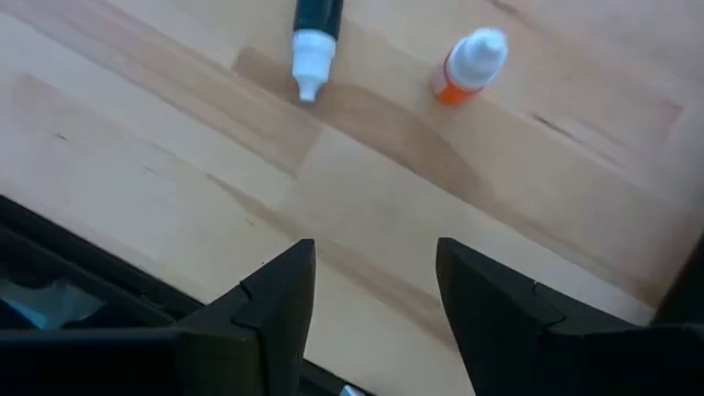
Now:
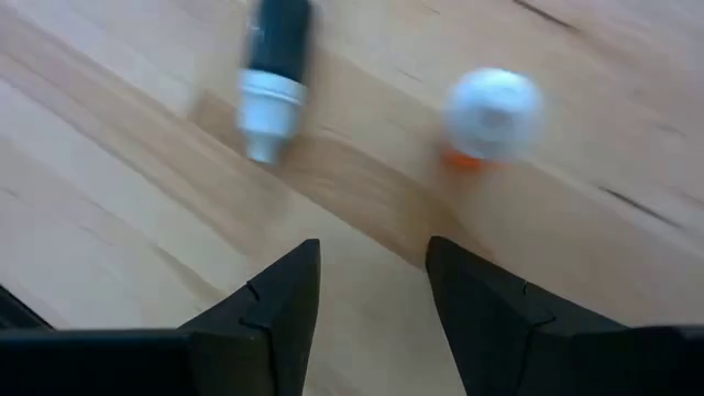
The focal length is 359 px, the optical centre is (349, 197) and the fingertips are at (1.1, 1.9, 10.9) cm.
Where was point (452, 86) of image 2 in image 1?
[438, 49]
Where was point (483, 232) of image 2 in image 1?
[466, 152]
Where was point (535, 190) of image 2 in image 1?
[496, 120]
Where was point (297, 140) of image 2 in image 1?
[327, 85]
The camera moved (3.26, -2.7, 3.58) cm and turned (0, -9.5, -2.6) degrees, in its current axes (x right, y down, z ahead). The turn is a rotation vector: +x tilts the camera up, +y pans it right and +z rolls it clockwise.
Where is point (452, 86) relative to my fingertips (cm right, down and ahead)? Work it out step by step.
Match in image 1: (438, 49)
Lens distortion: small
With the camera's turn undone = (438, 49) rotated by (0, 9.5, 2.6) degrees = (512, 46)
Shift in x = 512 - 452 = 60 px
Pixels from centre = 512 - 349 = 163 px
Depth = (focal length * move right - pixels from centre * move ahead) / shift = (359 * 3.26 - 163 * 3.58) / 60 = (1170.34 - 583.54) / 60 = 586.8 / 60 = 9.8 cm
Right of the camera = (x - centre x) * depth / focal length = (452 - 349) * 9.8 / 359 = 2.8 cm
Down from the camera = (y - centre y) * depth / focal length = (86 - 197) * 9.8 / 359 = -3.0 cm
From the fingertips = (right, down, depth) - fingertips = (2.8, -3.0, 9.8) - (1.1, 1.9, 10.9) = (1.7, -4.9, -1.1) cm
Between the fingers? no
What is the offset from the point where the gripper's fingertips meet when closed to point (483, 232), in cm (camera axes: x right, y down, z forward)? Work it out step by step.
Match in image 1: (466, 152)
Lens distortion: small
With the camera's turn undone = (466, 152) rotated by (0, 9.5, 2.6) degrees = (538, 156)
Shift in y = 156 - 232 = -76 px
Pixels from centre = 156 - 197 = -41 px
Depth = (focal length * move down - pixels from centre * move ahead) / shift = (359 * (-2.7) - (-41) * 3.58) / (-76) = (-969.3 - (-146.78)) / (-76) = -822.52 / (-76) = 10.8 cm
Right of the camera = (x - centre x) * depth / focal length = (483 - 349) * 10.8 / 359 = 4.0 cm
Down from the camera = (y - centre y) * depth / focal length = (232 - 197) * 10.8 / 359 = 1.1 cm
From the fingertips = (right, down, depth) - fingertips = (4.0, 1.1, 10.8) - (1.1, 1.9, 10.9) = (2.9, -0.8, -0.1) cm
Between the fingers? maybe
